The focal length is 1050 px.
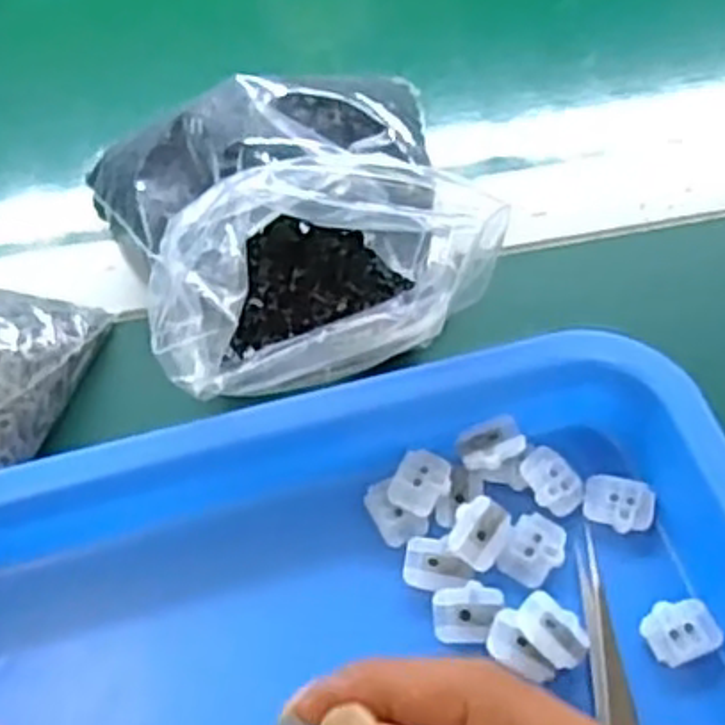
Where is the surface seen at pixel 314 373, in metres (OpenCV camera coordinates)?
(-0.017, 0.004, 0.360)

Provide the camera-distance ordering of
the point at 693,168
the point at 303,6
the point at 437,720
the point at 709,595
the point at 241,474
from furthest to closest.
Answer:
1. the point at 303,6
2. the point at 693,168
3. the point at 241,474
4. the point at 709,595
5. the point at 437,720

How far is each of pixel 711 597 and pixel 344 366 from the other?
0.14 meters

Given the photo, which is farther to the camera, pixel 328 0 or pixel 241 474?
pixel 328 0

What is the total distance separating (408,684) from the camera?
0.21m

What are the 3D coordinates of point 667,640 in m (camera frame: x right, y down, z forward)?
(0.090, 0.082, 0.322)

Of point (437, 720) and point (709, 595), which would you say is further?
point (709, 595)

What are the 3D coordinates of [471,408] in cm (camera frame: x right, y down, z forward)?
(3.7, 1.6, 36.4)

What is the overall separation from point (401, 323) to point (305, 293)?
0.05 meters

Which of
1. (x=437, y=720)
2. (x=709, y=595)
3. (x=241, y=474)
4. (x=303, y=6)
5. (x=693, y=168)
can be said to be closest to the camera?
(x=437, y=720)

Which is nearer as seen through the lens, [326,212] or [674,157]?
[326,212]

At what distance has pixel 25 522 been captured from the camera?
0.35 meters

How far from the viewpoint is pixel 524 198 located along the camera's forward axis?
1.391 ft

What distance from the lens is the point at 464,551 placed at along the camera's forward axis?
1.096 feet

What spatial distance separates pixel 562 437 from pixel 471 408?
32mm

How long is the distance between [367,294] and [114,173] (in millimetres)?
116

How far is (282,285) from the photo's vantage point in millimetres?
394

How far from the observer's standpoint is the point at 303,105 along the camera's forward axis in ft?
1.34

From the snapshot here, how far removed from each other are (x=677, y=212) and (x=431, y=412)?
13.8 cm

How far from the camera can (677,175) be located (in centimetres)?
43.1

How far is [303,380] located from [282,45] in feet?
1.54

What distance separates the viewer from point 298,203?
1.167 ft

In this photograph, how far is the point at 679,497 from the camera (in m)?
0.34
